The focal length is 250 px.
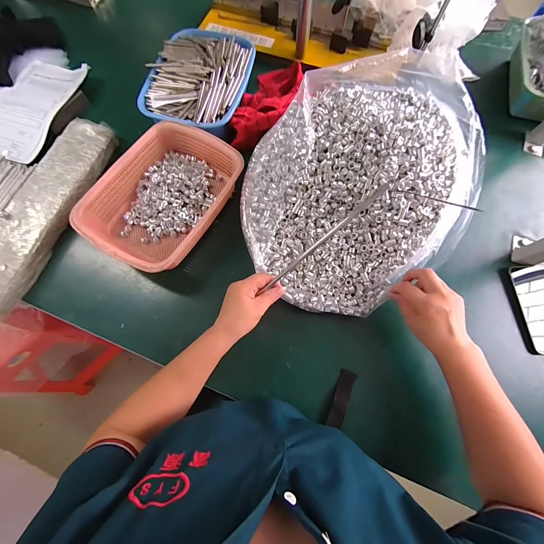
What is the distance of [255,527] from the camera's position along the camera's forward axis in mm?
185

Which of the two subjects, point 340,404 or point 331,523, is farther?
point 340,404

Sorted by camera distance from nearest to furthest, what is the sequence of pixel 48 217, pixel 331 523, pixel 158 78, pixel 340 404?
pixel 331 523 → pixel 340 404 → pixel 48 217 → pixel 158 78

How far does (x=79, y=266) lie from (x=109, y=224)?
0.327 feet

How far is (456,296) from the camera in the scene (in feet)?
1.215

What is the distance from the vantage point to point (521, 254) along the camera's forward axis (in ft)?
1.575

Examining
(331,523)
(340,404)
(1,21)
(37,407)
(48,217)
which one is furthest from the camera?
(37,407)

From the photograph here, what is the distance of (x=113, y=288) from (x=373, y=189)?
507 mm

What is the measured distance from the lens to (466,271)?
50.8 centimetres

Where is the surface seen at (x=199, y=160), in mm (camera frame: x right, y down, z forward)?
(-160, -246, 554)

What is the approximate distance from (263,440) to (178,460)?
0.086 m

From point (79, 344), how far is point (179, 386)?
68.5 cm

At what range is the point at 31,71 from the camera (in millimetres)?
647

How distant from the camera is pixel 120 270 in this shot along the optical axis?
19.34 inches

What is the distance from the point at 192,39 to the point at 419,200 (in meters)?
0.626

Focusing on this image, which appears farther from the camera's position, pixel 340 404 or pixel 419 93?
pixel 419 93

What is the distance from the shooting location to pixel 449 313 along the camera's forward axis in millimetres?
362

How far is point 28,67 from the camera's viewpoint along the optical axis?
0.649 m

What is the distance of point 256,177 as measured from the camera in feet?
1.523

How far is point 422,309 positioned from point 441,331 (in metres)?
0.040

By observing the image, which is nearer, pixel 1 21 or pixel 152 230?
pixel 152 230

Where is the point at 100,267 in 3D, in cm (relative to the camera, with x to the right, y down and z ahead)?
(-33.8, -0.9, 49.6)

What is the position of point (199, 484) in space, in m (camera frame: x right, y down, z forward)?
(-0.063, 0.185, 0.219)
